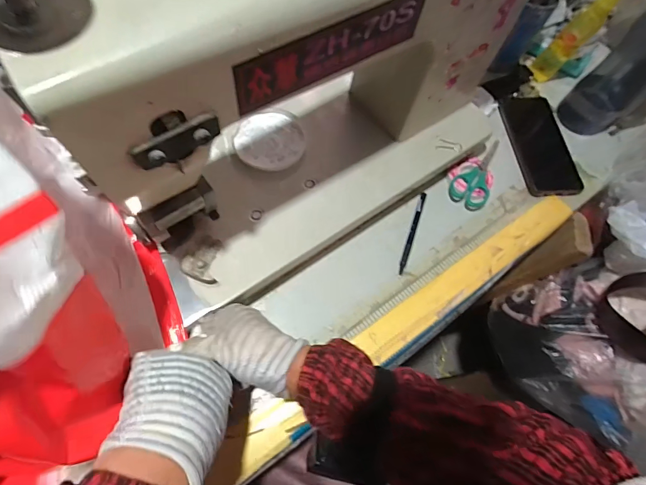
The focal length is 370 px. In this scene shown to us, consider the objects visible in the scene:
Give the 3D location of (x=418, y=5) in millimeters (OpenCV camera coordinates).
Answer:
(72, -180, 284)

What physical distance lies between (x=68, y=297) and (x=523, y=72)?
693mm

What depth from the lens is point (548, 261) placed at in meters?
0.57

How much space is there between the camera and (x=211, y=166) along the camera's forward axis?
0.42 meters

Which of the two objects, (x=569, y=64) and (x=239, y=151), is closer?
(x=239, y=151)

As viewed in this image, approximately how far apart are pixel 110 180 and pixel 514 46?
60.2 centimetres

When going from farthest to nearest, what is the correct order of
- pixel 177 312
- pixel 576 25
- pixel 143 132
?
pixel 576 25 → pixel 177 312 → pixel 143 132

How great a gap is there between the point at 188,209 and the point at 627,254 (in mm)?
564

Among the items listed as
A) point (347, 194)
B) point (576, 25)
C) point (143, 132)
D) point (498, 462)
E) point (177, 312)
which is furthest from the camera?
point (576, 25)

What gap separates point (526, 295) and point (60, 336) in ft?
2.04

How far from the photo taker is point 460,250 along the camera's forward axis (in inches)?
19.29

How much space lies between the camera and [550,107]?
1.984 ft

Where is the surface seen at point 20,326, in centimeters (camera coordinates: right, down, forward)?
(-14.9, 4.2, 17.3)

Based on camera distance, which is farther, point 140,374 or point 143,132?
point 140,374

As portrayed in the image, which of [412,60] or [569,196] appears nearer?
[412,60]

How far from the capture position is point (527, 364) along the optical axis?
595mm

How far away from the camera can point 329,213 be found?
432 mm

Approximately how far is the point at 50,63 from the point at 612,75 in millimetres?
661

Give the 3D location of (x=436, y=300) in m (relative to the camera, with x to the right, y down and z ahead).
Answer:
(0.136, 0.070, 0.455)

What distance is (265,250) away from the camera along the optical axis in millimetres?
404

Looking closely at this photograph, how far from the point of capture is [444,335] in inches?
46.96

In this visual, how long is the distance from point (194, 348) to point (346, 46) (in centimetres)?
28.5

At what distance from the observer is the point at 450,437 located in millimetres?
276
